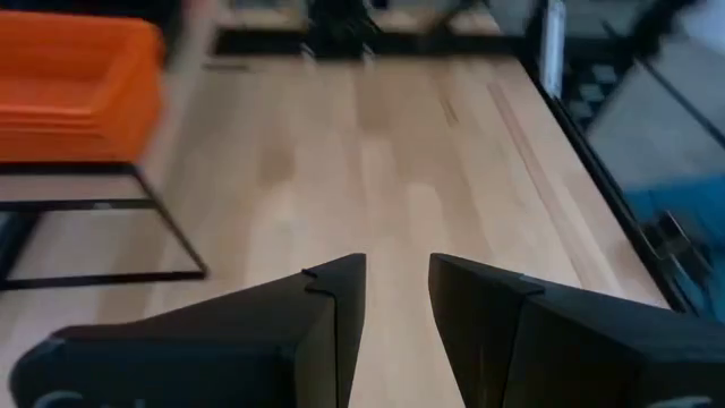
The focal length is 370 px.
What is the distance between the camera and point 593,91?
2.519 feet

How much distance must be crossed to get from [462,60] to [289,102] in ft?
1.129

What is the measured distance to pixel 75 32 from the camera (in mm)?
286

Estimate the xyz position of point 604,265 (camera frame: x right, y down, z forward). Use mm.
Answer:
(289, 71, 441)

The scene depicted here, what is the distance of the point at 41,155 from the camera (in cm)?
25.0

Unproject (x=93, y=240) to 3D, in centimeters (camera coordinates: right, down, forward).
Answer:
(-31.0, 3.8, 41.4)

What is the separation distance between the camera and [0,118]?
22.3cm

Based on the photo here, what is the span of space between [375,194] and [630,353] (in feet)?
1.458

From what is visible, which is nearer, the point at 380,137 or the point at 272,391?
the point at 272,391

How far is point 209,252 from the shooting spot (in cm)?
41.4

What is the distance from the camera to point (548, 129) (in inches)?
23.23

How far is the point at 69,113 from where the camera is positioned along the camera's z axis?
227 mm

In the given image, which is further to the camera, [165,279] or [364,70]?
[364,70]

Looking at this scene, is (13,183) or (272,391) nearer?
(272,391)

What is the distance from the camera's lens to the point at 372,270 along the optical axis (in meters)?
0.415

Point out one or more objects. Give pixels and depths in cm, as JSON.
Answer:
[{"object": "orange basket", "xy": [73, 84], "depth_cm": 31.2}]

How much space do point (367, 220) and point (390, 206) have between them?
3.7cm

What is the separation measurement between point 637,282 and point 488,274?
0.467 m
